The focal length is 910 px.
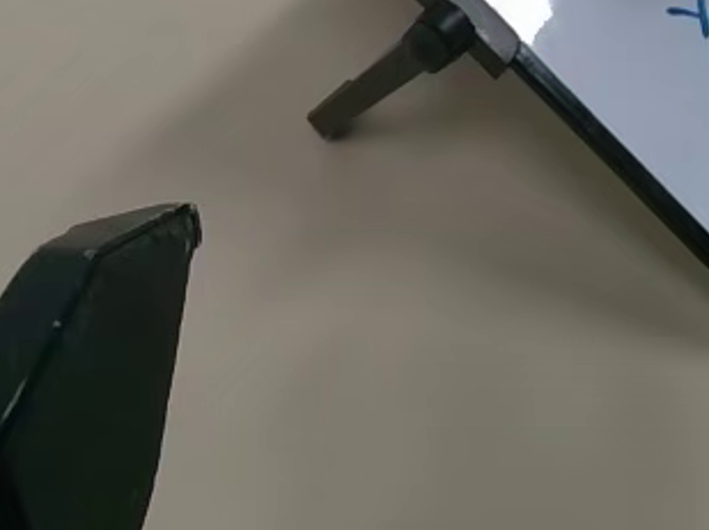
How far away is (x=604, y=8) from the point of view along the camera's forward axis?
0.711 ft

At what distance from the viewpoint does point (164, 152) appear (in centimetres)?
32.4

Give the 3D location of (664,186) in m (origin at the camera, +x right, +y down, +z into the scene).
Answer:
(0.074, -0.018, 0.210)

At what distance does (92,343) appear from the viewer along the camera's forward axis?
7.5 centimetres

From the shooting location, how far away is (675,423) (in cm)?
21.8

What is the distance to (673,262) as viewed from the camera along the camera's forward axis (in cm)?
24.1

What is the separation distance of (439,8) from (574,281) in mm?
87

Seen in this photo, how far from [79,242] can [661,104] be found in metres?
0.17

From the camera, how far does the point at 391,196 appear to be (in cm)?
28.3

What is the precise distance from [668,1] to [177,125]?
0.18 metres

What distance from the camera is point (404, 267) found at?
267 millimetres

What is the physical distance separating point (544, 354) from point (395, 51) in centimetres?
8.8

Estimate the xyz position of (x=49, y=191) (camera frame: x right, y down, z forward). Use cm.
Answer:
(-10.8, -2.7, 32.8)

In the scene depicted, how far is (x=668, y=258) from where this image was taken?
24.2 centimetres

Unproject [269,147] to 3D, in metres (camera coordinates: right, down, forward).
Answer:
(-0.029, -0.040, 0.310)

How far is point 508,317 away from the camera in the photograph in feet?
0.81
